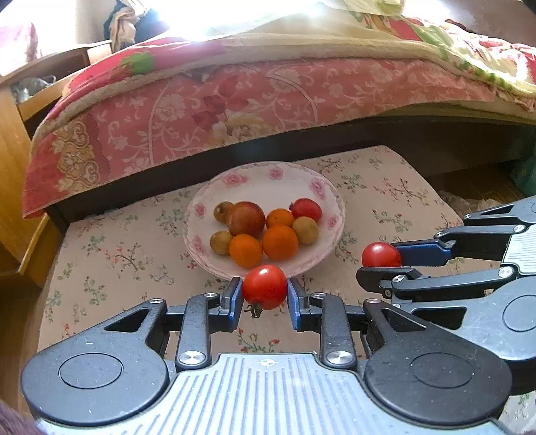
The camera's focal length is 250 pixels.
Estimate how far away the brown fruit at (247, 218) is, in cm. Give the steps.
True size: about 4.1 cm
Edge pixels: (226, 217), (265, 220)
Apparent size = sqrt((265 - 226)^2 + (220 - 217)^2) = 39 px
Distance = focal length * true size / apparent size = 250 * 4.1 / 39 = 26.3 cm
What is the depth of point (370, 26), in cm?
40.4
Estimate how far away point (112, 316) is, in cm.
22.8
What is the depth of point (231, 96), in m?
0.31
